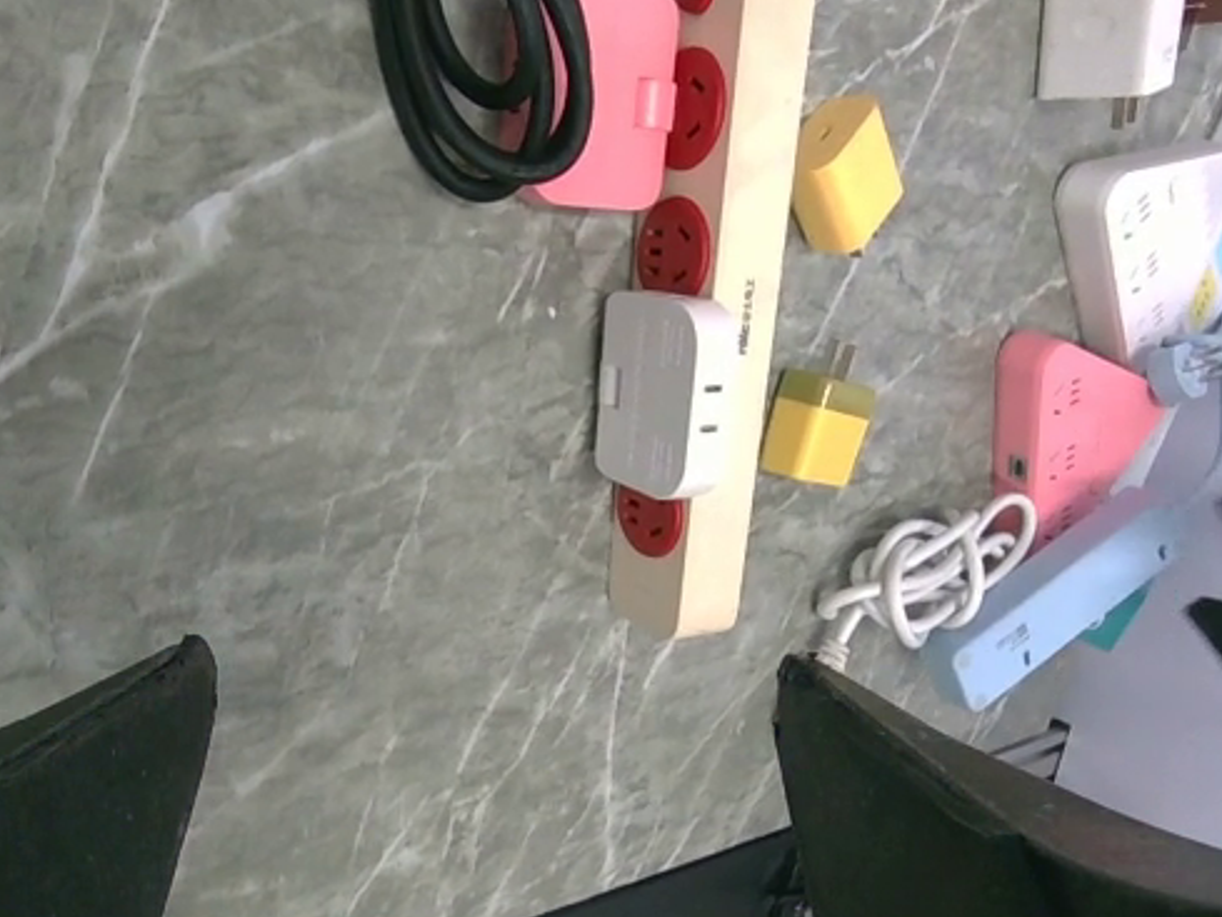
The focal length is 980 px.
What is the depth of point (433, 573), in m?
0.335
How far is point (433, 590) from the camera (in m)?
0.337
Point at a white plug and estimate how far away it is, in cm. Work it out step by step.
Pixel: (670, 348)
Endpoints: (657, 495), (675, 296)
Apparent size = √((675 − 657)² + (495 − 296)²) = 200 px
Real size ≈ 6.4 cm
Depth = focal length × real size ÷ apparent size = 980 × 6.4 ÷ 200 = 31.4 cm
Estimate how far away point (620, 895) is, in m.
0.464
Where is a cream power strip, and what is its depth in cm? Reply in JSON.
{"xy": [1160, 226], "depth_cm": 53.7}
